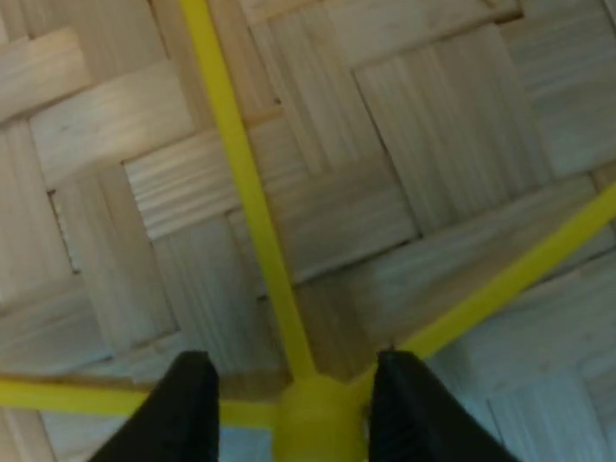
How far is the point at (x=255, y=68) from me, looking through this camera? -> Estimated at 5 in.
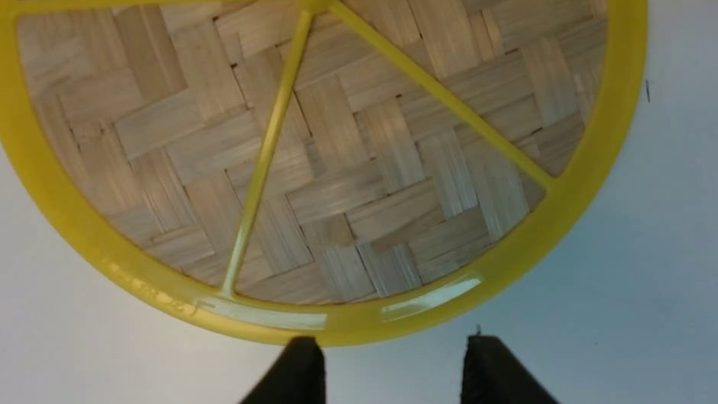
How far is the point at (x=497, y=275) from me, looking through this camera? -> Estimated at 9 in.
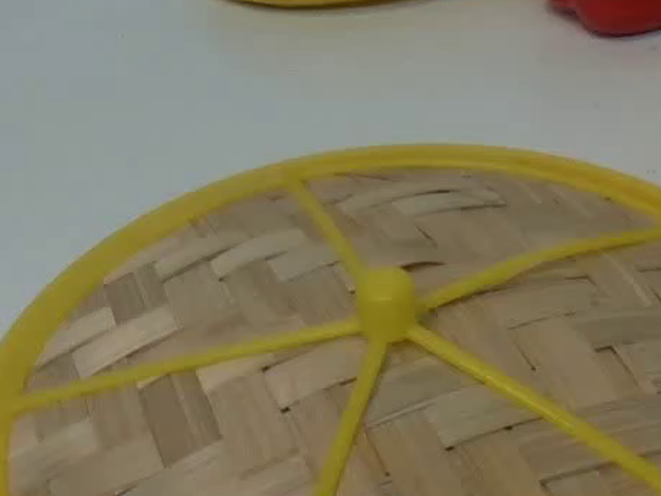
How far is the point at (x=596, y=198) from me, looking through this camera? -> Estimated at 15 in.
